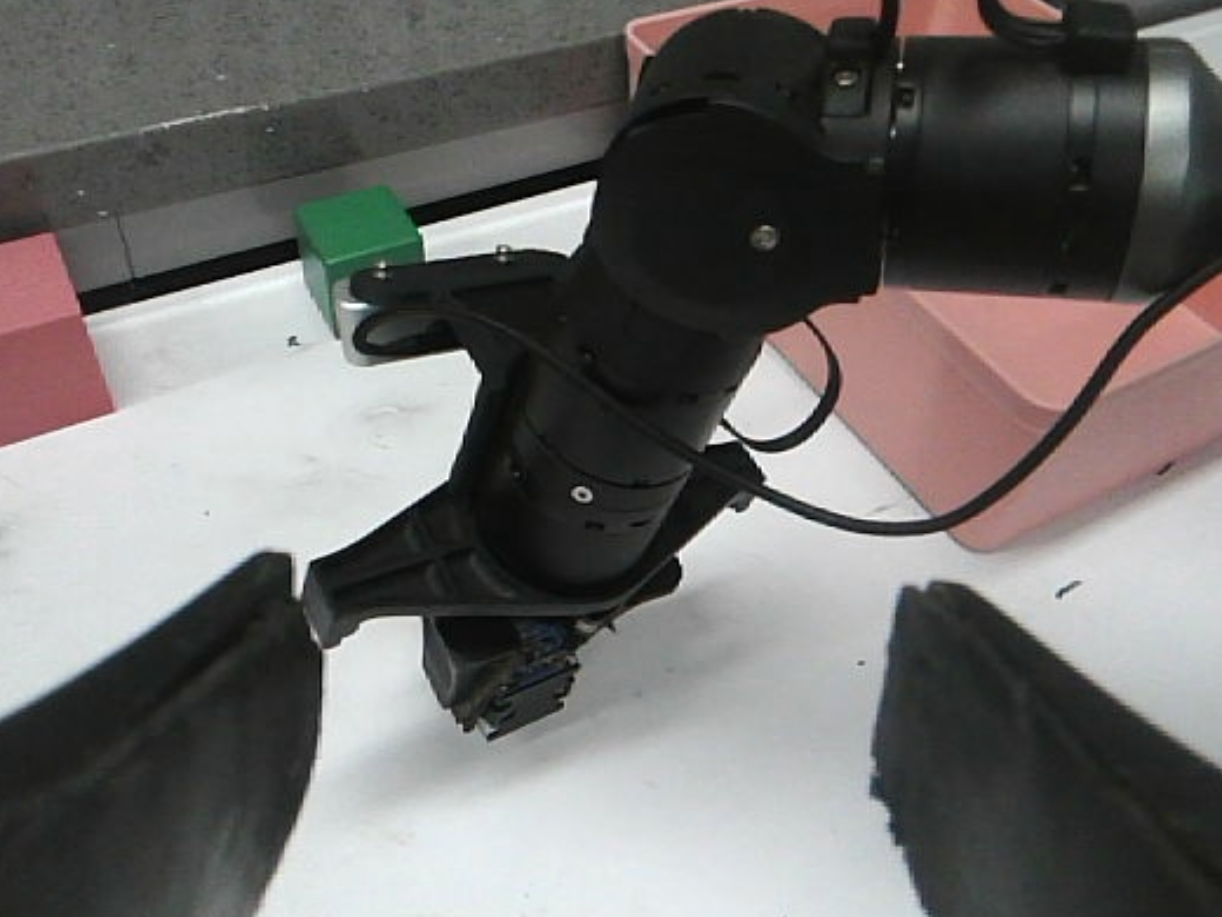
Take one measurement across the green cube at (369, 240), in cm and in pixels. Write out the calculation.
Real span ≈ 6.1 cm
Opposite edges: (304, 277), (410, 217)
Span in the image = √((410 - 304)² + (277 - 217)²) = 122 px
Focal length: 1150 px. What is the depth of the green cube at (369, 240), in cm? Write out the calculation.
Distance from the camera = focal length · real span / span in the image = 1150 · 6.1 / 122 = 57.5 cm
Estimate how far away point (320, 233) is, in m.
0.542
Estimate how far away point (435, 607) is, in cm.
32.5
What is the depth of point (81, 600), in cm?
44.7
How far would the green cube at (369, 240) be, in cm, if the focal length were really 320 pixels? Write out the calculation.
Distance from the camera = focal length · real span / span in the image = 320 · 6.1 / 122 = 16.0 cm
